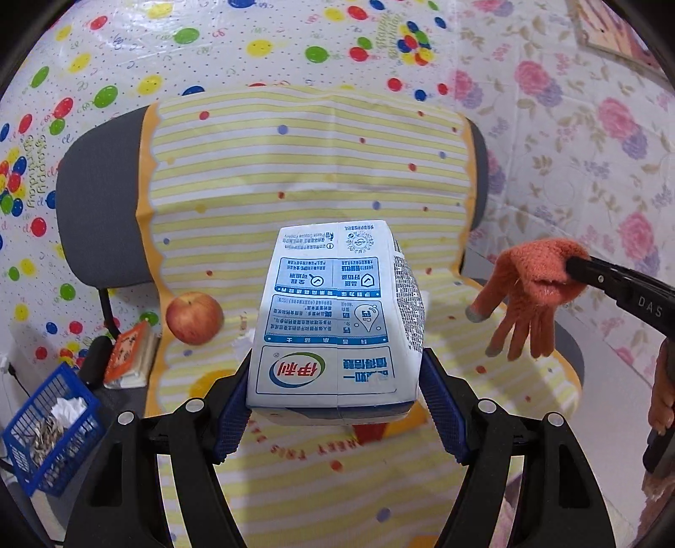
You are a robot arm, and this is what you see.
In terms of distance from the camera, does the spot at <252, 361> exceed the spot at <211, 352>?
Nope

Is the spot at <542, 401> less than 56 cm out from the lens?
Yep

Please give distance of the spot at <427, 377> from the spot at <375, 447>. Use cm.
15.7

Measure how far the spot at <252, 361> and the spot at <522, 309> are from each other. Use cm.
20.6

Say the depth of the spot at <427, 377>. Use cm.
9.7

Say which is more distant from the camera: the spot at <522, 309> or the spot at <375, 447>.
spot at <375, 447>

